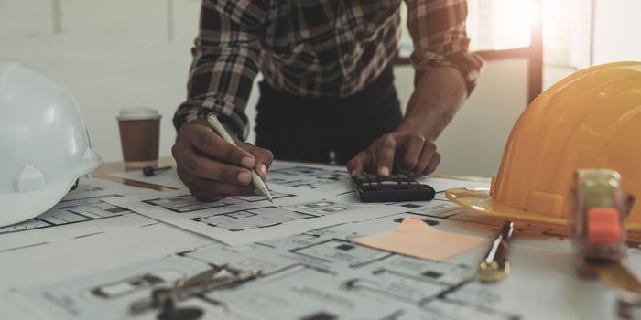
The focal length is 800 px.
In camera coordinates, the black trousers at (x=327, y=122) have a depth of 1.61 metres.
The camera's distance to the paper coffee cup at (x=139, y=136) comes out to 1.42 metres.
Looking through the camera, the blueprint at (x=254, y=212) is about 0.96 metres away.
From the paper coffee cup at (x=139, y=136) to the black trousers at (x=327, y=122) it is 0.39 metres.
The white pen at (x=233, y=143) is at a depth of 1.03 metres.
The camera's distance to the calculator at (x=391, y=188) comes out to 1.03 metres.
